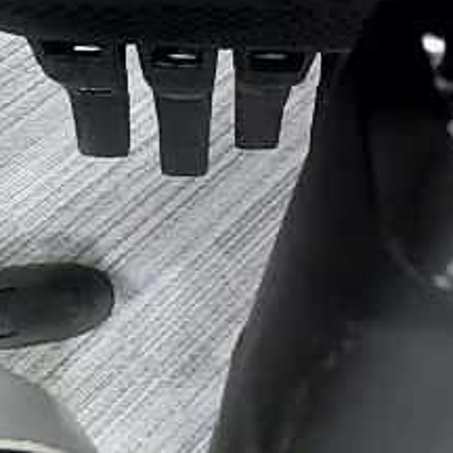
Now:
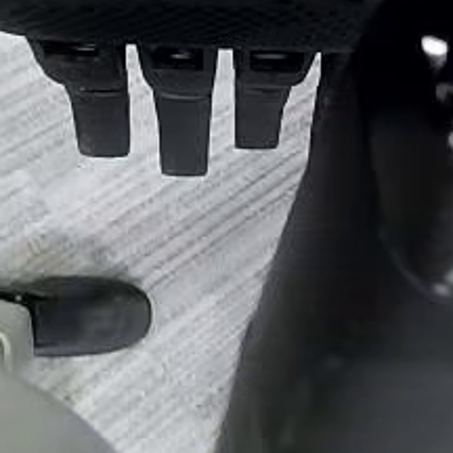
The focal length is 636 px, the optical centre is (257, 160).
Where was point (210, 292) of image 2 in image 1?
[172, 264]
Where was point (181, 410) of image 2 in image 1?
[155, 382]
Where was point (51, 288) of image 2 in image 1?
[6, 279]
